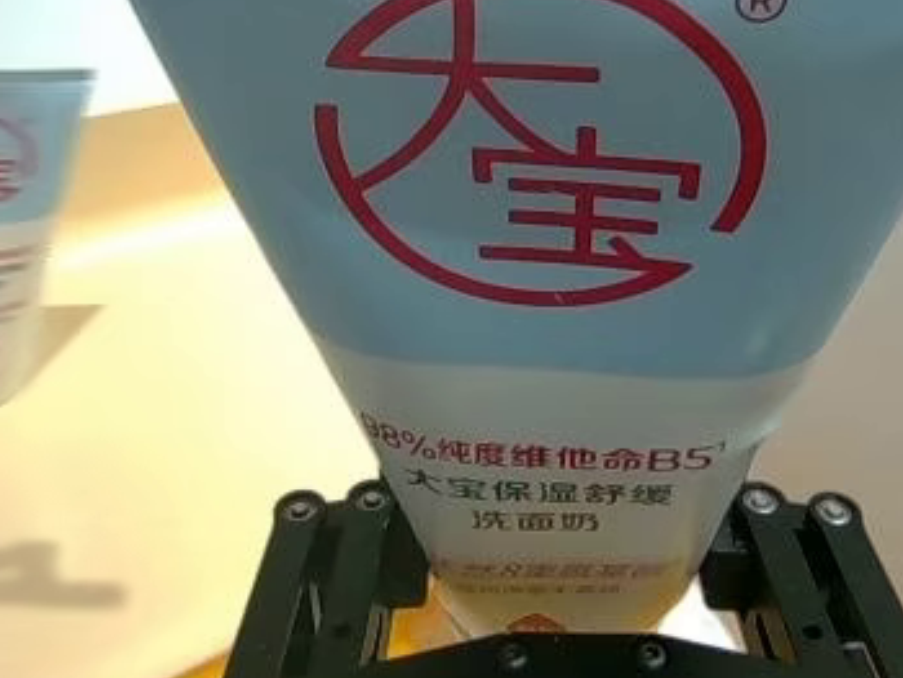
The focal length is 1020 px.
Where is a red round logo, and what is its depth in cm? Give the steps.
Position in the image: (581, 202)
Opposite edges: (316, 134), (767, 134)
Apparent size = 767 − 316 = 451 px
Real size ≈ 3.7 cm
Depth = focal length × real size ÷ apparent size = 1020 × 3.7 ÷ 451 = 8.4 cm
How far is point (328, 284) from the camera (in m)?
0.099
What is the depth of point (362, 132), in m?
0.084
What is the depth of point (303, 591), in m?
0.141
